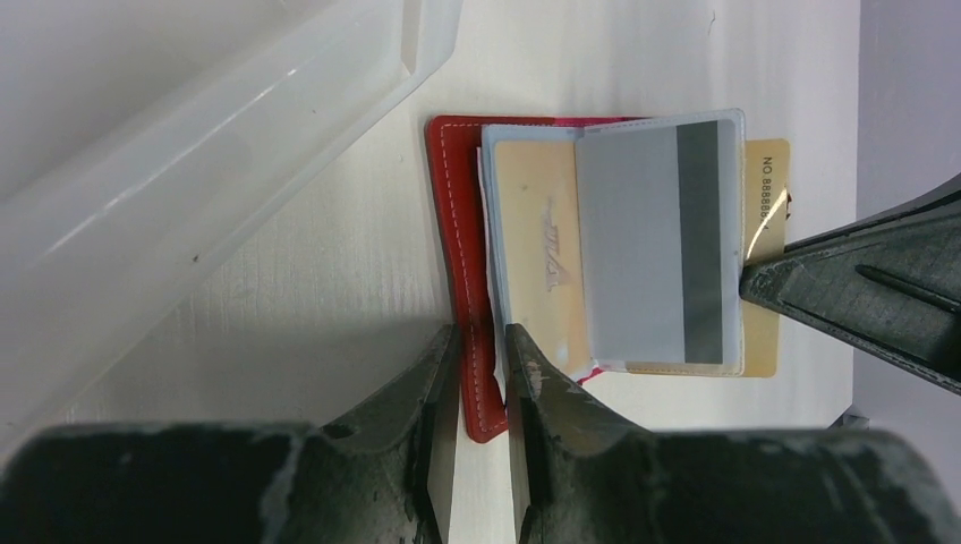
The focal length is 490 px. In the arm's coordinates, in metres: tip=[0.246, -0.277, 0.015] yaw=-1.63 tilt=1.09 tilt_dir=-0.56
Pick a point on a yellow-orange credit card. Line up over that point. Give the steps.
Yellow-orange credit card: at (768, 227)
Where the gripper would land: (471, 333)
Error right in the image ≈ 0.083 m
Error up in the image ≈ 0.034 m
Image right, in the arm's axes = (cos(yaw), sin(yaw)) = (cos(-1.63), sin(-1.63)) = (-0.059, -0.998)
Image up, in the arm's axes = (-sin(yaw), cos(yaw)) = (0.998, -0.059)
Move = error right × image right + error up × image up = 0.083 × (-0.059, -0.998) + 0.034 × (0.998, -0.059) = (0.029, -0.085) m
Target = tip + move = (0.246, -0.277) + (0.029, -0.085) = (0.275, -0.362) m
Distance to move = √(0.029² + (-0.085)²) = 0.090 m
Lined up to begin with (within 0.02 m)? 0.090 ≥ 0.02, so no
